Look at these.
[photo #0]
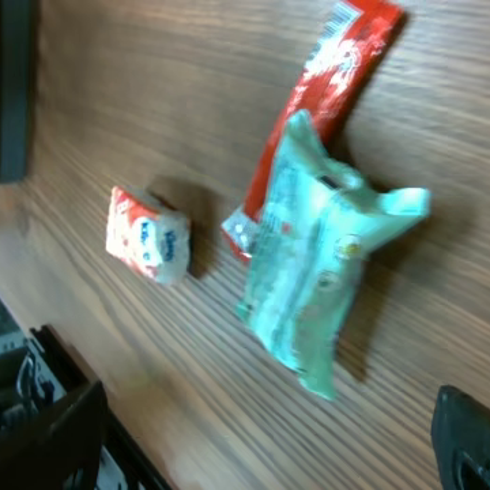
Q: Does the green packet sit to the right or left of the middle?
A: Right
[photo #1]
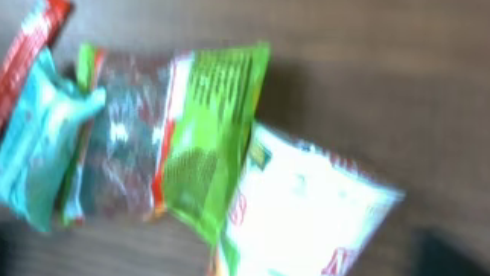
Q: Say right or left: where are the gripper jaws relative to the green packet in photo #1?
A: Right
